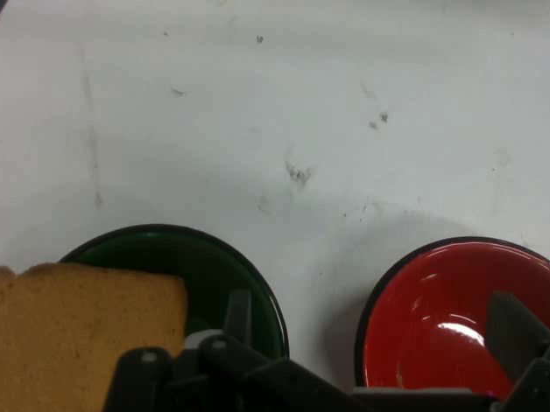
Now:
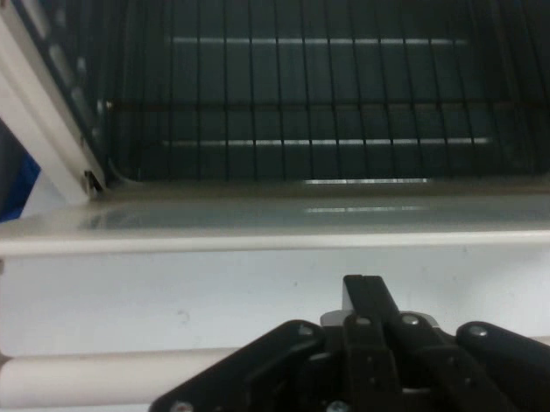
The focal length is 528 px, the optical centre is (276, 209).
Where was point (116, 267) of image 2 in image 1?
out of view
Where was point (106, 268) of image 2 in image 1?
out of view
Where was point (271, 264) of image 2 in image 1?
out of view
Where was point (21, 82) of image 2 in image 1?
out of view
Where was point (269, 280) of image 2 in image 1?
out of view
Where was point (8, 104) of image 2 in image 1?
out of view
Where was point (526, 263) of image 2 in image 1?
out of view
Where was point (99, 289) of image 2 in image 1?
out of view
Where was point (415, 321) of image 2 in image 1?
on the gripper
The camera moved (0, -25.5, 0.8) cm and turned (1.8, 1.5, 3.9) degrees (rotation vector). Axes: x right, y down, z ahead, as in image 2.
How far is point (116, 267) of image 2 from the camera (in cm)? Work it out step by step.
In image 1: out of view, so can't triangulate
Estimated depth ≈ 46.1 cm
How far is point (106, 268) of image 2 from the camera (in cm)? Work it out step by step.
In image 1: out of view, so can't triangulate
Estimated depth ≈ 46.0 cm
